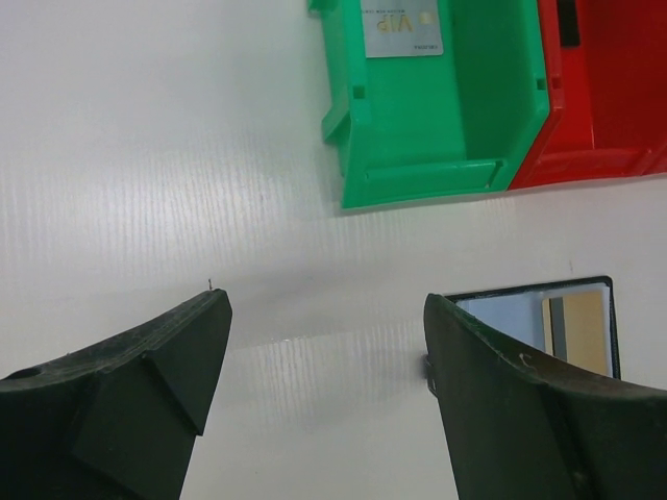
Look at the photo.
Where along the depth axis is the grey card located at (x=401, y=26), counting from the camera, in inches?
Around 11.4 in.
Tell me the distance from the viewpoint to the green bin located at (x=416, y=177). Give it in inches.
Around 10.0 in.
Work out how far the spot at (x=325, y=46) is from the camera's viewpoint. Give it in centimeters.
Around 27.8 cm.
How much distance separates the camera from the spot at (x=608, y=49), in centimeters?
Around 30.5 cm.
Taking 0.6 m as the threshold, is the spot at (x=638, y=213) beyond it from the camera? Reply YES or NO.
NO.
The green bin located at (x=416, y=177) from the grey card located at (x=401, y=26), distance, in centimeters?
Around 12.0 cm.
